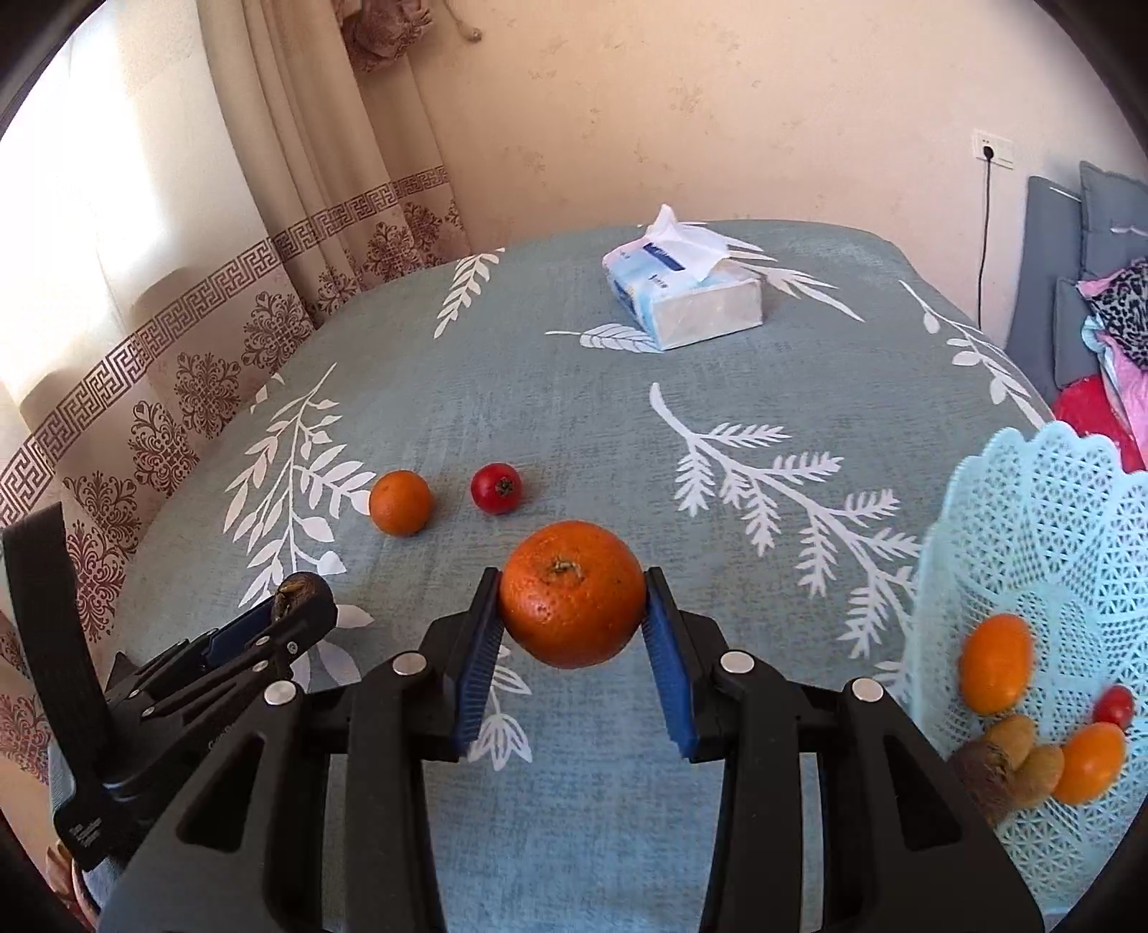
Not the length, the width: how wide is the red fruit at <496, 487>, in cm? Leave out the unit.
2.8
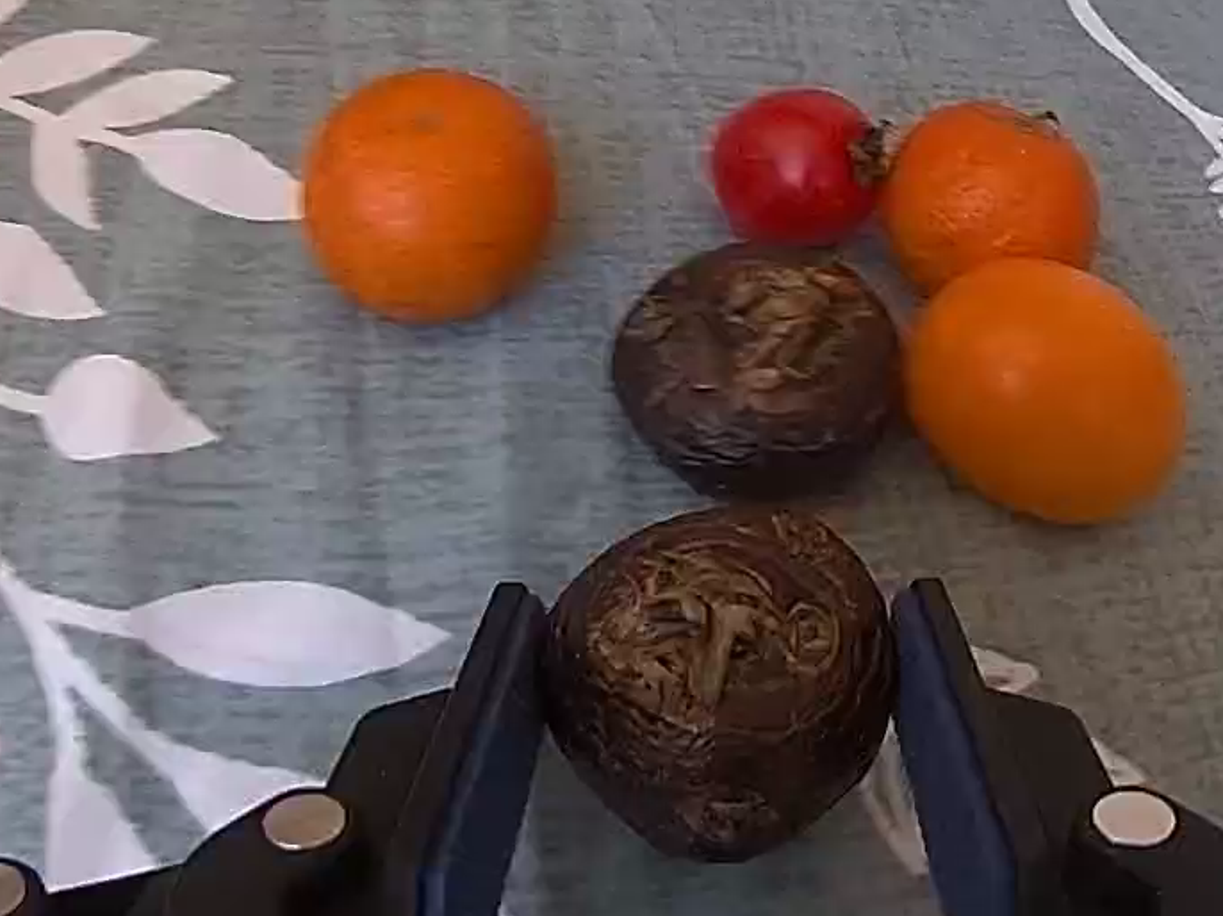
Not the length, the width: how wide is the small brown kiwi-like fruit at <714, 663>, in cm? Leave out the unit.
3.8
